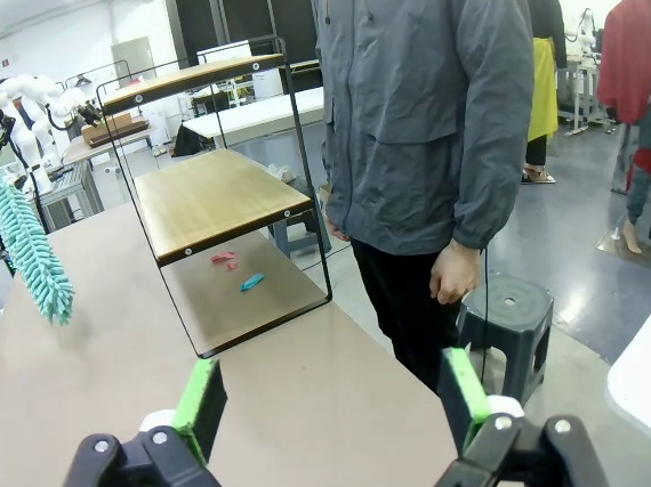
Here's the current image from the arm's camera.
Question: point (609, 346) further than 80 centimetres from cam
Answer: Yes.

